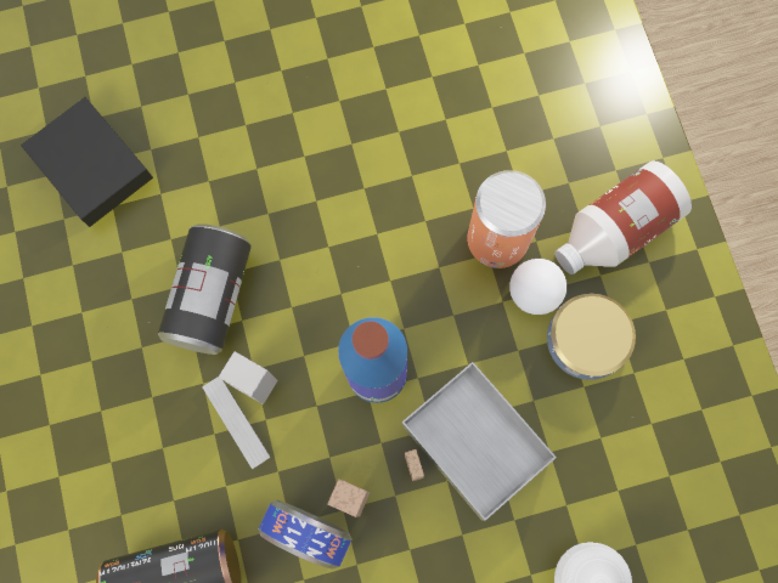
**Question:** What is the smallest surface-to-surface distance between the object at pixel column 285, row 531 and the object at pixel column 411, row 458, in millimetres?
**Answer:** About 78 mm

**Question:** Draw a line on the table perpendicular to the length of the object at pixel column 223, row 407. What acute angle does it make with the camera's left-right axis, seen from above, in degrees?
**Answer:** About 29 degrees

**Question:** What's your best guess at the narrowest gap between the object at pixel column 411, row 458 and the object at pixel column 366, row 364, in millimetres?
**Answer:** About 59 mm

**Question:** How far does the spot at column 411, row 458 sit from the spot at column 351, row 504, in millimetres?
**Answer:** About 70 mm

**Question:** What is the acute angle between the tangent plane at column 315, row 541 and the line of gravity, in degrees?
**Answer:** About 70 degrees

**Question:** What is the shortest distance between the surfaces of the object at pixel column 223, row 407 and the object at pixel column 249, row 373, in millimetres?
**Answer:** About 5 mm

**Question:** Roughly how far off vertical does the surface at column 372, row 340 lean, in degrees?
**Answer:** About 90 degrees

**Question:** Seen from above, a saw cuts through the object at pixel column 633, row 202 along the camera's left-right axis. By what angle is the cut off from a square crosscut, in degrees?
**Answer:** About 58 degrees

